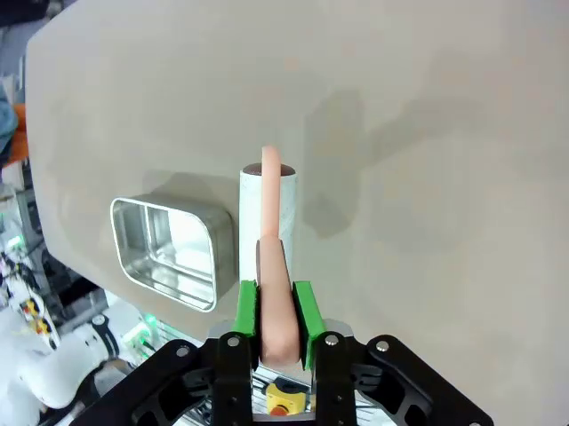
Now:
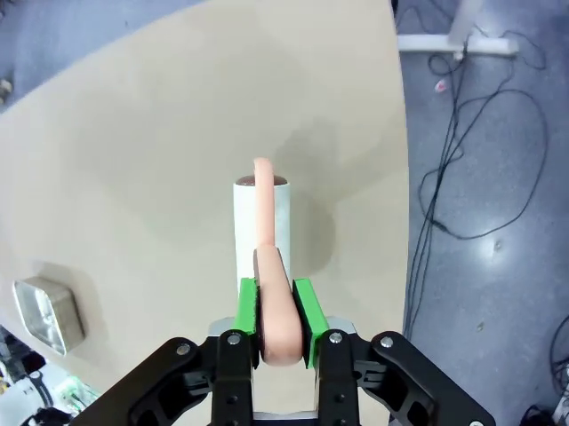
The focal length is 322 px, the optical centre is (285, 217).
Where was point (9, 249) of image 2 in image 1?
[92, 158]
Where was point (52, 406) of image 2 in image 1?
[117, 356]
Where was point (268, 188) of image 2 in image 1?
moved
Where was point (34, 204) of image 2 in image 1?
[165, 86]
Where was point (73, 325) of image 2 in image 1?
[227, 263]
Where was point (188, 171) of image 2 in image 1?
[520, 64]
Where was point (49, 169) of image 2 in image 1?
[214, 32]
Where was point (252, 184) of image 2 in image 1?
moved
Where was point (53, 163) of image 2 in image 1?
[227, 23]
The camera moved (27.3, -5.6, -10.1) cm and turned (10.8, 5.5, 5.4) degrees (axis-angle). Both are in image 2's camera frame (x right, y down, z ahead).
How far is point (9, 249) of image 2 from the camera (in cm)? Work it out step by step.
Match in image 1: (92, 158)
Lens distortion: too large to triangulate
Depth ≈ 56.2 cm
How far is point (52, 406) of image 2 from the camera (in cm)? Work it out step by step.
Match in image 1: (117, 356)
Lens distortion: too large to triangulate
Depth ≈ 70.9 cm
